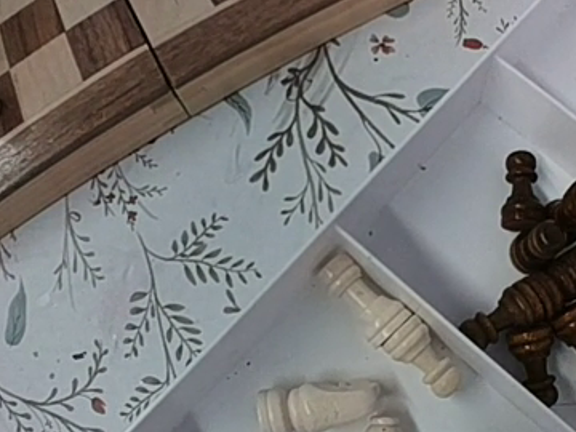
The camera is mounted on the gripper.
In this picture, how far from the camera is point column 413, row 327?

16.3 cm

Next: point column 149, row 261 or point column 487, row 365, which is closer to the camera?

Point column 487, row 365

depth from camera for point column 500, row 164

18.9 cm

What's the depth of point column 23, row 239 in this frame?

21.2 cm

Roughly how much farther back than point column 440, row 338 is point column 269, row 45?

3.3 cm

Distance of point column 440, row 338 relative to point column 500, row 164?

6.9 cm

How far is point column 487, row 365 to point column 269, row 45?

13.6 cm

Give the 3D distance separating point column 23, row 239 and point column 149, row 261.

6.1 cm

